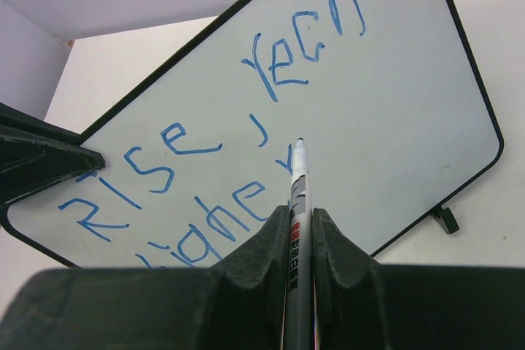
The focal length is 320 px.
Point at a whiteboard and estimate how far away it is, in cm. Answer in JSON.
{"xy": [346, 74], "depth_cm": 27.4}
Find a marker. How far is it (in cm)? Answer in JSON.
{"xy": [299, 298], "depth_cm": 9.3}
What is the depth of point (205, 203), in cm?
30.0
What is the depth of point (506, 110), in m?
0.41
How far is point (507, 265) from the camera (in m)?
0.35
